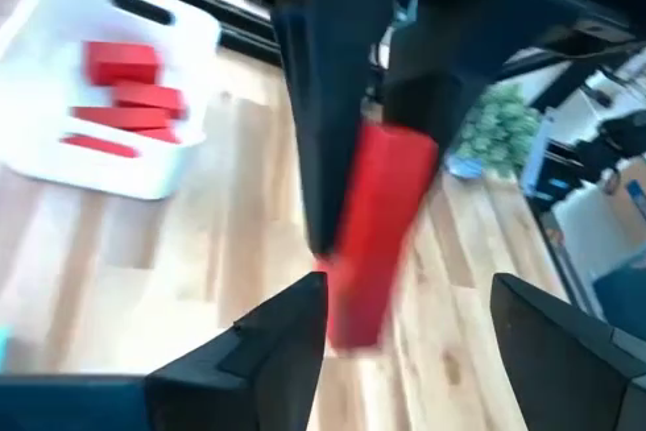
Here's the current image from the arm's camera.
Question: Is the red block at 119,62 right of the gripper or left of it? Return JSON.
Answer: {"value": "left"}

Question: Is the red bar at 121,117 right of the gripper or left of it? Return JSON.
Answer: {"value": "left"}

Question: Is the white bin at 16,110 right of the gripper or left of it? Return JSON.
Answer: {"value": "left"}

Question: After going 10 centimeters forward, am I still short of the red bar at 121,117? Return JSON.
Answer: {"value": true}

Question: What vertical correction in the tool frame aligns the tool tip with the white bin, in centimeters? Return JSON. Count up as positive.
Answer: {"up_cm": 2.8}

